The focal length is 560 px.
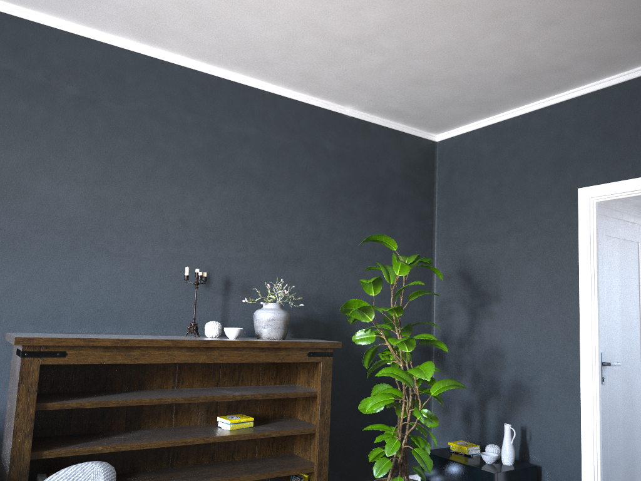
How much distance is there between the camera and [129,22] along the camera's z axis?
3270 millimetres

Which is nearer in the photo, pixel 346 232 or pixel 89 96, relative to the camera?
pixel 89 96

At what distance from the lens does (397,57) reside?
3.56m

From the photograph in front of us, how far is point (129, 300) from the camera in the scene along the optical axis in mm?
3388

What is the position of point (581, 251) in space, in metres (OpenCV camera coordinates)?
(1.75, 0.01, 3.72)

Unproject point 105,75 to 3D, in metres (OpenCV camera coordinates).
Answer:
(-1.32, -1.07, 3.41)

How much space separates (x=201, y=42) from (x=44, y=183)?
1276 millimetres

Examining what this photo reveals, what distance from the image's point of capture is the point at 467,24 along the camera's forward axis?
10.3 ft

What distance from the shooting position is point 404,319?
4.63 meters

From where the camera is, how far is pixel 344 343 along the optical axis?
4.27m

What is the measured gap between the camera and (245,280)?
384 centimetres

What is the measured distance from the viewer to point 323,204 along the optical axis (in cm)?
426

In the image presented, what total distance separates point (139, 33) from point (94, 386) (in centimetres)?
213

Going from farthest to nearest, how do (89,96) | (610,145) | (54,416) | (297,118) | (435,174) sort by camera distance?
(435,174) > (297,118) > (610,145) > (89,96) > (54,416)

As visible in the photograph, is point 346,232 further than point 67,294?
Yes

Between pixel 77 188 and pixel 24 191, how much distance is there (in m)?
0.28

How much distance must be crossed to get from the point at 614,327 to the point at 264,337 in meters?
2.44

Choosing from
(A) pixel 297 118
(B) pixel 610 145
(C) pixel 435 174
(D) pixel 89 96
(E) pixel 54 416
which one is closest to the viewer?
(E) pixel 54 416

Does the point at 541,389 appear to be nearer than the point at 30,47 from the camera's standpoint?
No

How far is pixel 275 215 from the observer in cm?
401

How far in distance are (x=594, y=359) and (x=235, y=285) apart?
240 cm

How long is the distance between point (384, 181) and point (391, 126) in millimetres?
492

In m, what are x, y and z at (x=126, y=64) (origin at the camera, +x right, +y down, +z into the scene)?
(-1.22, -1.16, 3.49)
